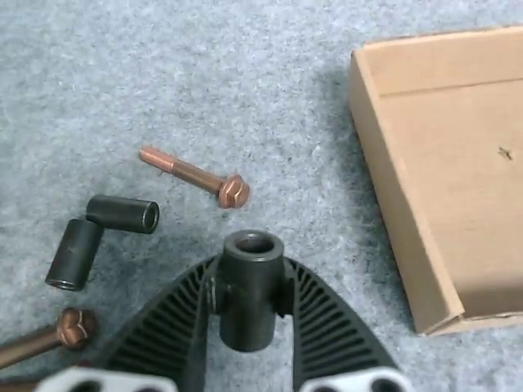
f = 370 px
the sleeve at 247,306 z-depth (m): 0.11
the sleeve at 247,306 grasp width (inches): 1
